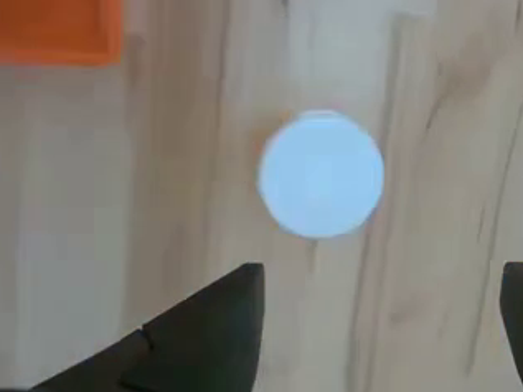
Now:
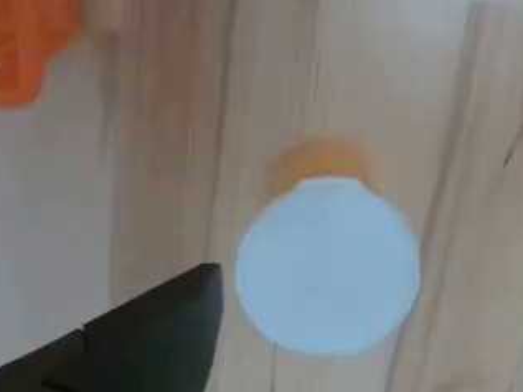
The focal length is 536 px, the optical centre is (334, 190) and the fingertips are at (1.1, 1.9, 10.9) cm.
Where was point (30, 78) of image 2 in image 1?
[114, 42]
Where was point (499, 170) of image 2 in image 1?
[422, 136]
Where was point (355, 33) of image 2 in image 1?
[315, 35]
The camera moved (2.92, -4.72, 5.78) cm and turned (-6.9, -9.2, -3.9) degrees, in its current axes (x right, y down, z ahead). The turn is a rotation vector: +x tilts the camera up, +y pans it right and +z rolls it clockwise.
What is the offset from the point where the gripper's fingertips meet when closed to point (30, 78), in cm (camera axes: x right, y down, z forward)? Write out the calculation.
Match in image 1: (114, 42)
Lens distortion: small
Corrected for the turn = (114, 42) rotated by (6.9, 9.2, 3.9) degrees = (215, -33)
Parallax in x = 215 − 30 = 185 px
Pixels from centre = 215 − 334 = -119 px
Depth = (focal length × move right − pixels from centre × move ahead) / parallax = (536 × 2.92 − (-119) × 5.78) / 185 = (1565.12 − (-687.82)) / 185 = 2252.94 / 185 = 12.2 cm
Right of the camera = (x − centre x) × depth / focal length = (30 − 334) × 12.2 / 536 = -6.9 cm
Down from the camera = (y − centre y) × depth / focal length = (78 − 190) × 12.2 / 536 = -2.5 cm
From the fingertips = (right, down, depth) − fingertips = (-6.9, -2.5, 12.2) − (1.1, 1.9, 10.9) = (-8.0, -4.4, 1.3) cm
Would closing now pinch that exact spot? no
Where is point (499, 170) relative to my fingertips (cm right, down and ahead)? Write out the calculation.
Match in image 1: (422, 136)
Lens distortion: small
Corrected for the turn = (422, 136) rotated by (6.9, 9.2, 3.9) degrees = (522, 76)
Parallax in y = 76 − 170 = -94 px
Pixels from centre = 76 − 190 = -114 px
Depth = (focal length × move down − pixels from centre × move ahead) / parallax = (536 × (-4.72) − (-114) × 5.78) / (-94) = (-2529.92 − (-658.92)) / (-94) = -1871 / (-94) = 19.9 cm
Right of the camera = (x − centre x) × depth / focal length = (499 − 334) × 19.9 / 536 = 6.1 cm
Down from the camera = (y − centre y) × depth / focal length = (170 − 190) × 19.9 / 536 = -0.7 cm
From the fingertips = (right, down, depth) − fingertips = (6.1, -0.7, 19.9) − (1.1, 1.9, 10.9) = (5.0, -2.6, 9.0) cm
Would closing now pinch that exact spot? no
